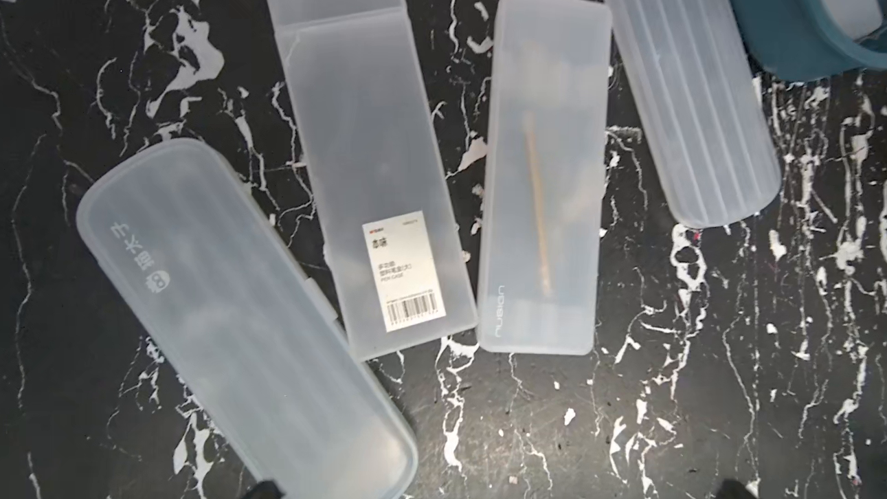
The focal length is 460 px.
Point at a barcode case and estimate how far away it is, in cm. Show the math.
Position in the image: (367, 148)
Opposite edges: (304, 156), (432, 127)
Span in the image = √((432 - 304)² + (156 - 127)²) = 131 px
Real span ≈ 6.9 cm
Distance from the camera = focal length × real span / span in the image = 460 × 6.9 / 131 = 24.2 cm
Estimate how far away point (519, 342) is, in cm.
26.1
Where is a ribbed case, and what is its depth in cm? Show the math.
Position in the image: (677, 51)
Opposite edges: (622, 60), (736, 24)
Span in the image = √((736 - 622)² + (60 - 24)²) = 120 px
Real span ≈ 7.8 cm
Distance from the camera = focal length × real span / span in the image = 460 × 7.8 / 120 = 29.9 cm
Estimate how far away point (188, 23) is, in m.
0.254
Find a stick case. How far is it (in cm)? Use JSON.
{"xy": [545, 170], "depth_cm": 28.4}
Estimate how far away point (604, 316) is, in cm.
29.5
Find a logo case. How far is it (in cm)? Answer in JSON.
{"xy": [241, 335], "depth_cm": 24.9}
